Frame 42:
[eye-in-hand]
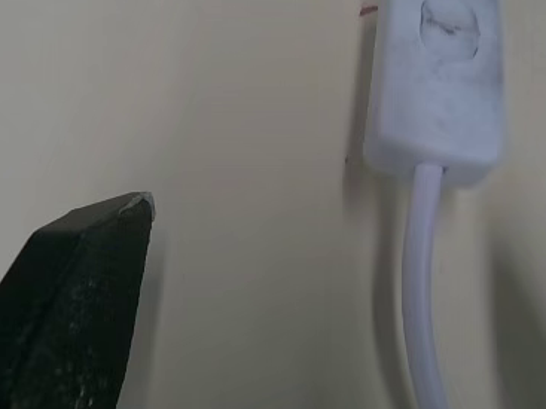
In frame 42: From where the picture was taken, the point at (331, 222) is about 12.6 cm away.
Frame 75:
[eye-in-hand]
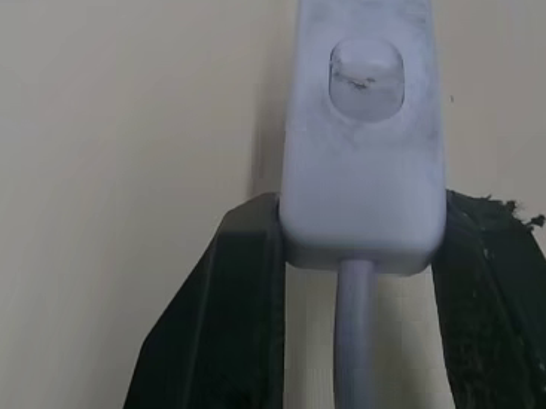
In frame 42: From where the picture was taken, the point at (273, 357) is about 11.6 cm away.
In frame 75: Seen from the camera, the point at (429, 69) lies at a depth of 8.8 cm.
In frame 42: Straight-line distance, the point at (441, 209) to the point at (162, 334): 6.2 cm.
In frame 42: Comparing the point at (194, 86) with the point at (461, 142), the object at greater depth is the point at (194, 86).
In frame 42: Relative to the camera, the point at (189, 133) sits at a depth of 13.6 cm.
